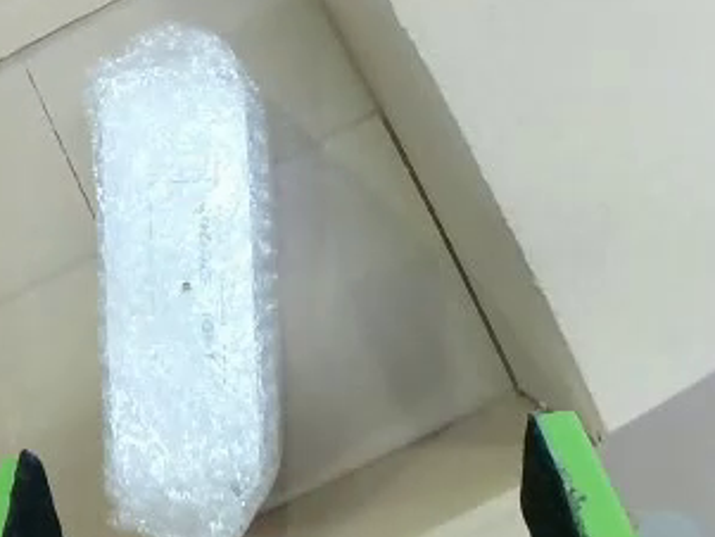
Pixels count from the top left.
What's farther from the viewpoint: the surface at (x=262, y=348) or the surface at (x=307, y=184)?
The surface at (x=307, y=184)
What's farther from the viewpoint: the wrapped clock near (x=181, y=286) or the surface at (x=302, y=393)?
The surface at (x=302, y=393)
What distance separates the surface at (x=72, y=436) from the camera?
335 mm
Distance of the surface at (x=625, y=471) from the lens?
352 mm
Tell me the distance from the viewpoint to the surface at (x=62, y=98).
332 mm
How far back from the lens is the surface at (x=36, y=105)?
332 mm
